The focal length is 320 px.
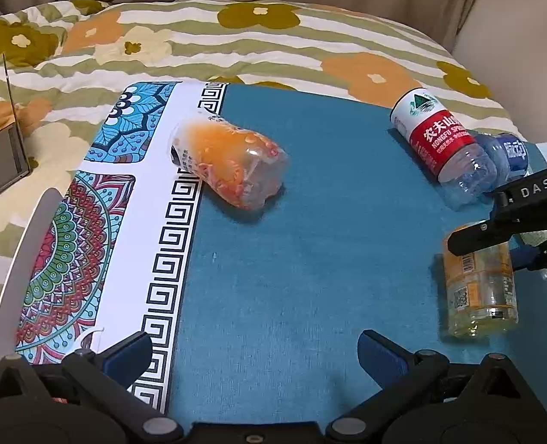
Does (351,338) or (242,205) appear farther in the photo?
(242,205)

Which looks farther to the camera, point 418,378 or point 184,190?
point 184,190

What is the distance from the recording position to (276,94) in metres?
0.366

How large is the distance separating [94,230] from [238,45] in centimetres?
74.6

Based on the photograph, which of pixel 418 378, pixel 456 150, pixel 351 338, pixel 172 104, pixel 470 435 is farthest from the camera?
pixel 172 104

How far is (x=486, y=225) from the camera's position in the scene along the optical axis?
178 mm

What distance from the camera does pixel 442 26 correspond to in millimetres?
1122

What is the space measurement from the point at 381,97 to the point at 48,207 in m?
0.738

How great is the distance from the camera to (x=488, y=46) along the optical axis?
0.939 metres

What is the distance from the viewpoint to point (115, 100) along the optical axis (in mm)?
637

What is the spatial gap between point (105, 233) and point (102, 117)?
0.496m

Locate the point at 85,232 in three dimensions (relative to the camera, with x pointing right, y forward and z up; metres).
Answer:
(-0.157, 0.237, -0.005)

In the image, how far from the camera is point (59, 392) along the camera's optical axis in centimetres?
7.2

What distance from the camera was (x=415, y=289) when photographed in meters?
0.245

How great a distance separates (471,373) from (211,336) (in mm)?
169

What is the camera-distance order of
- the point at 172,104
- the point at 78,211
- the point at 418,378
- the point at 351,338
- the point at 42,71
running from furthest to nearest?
the point at 42,71 > the point at 172,104 > the point at 78,211 > the point at 351,338 > the point at 418,378

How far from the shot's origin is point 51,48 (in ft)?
2.608

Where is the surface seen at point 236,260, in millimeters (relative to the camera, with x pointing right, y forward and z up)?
(-28, 242, -29)

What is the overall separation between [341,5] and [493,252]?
4.491ft

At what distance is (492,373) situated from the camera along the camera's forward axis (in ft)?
0.247

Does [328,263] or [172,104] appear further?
[172,104]

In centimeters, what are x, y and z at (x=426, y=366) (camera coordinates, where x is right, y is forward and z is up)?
(4.8, 8.3, -4.3)

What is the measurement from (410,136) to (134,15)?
1.042 metres
